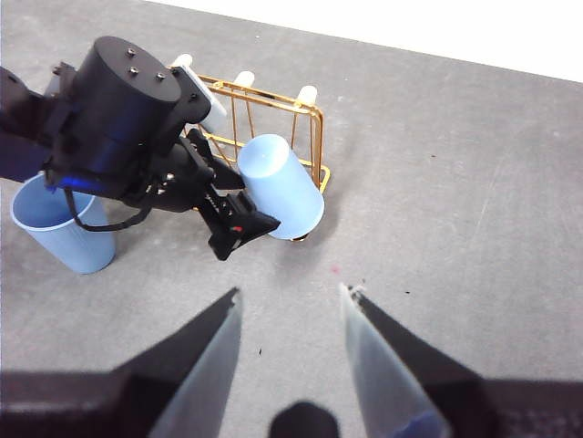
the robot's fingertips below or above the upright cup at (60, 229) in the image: below
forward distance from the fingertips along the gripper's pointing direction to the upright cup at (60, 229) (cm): 25.4
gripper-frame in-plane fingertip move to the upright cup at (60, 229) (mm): left by 230, then down by 83
